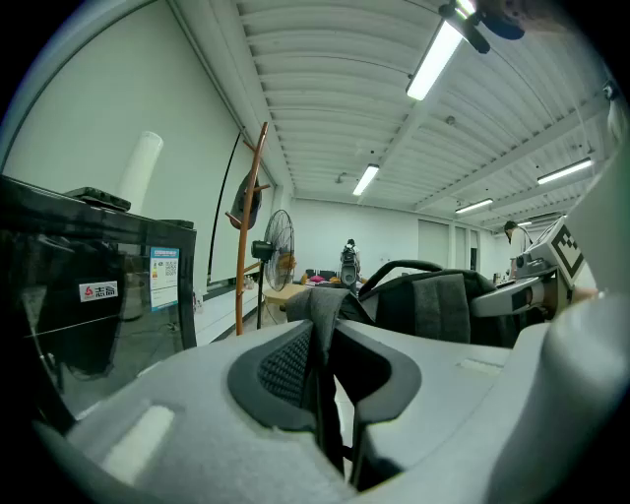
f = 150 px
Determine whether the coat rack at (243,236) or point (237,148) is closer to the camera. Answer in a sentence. The coat rack at (243,236) is in front.
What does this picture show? A fisheye view of a white-walled indoor room, with a shiny black appliance on the left, a wooden coat rack, a dark padded bag with straps in front, and people in the background.
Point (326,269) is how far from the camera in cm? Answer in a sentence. Its depth is about 403 centimetres.
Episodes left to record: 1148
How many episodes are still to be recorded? There are 1148 episodes left to record.
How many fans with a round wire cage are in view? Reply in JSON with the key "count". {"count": 1}
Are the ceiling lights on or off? The ceiling lights are on.
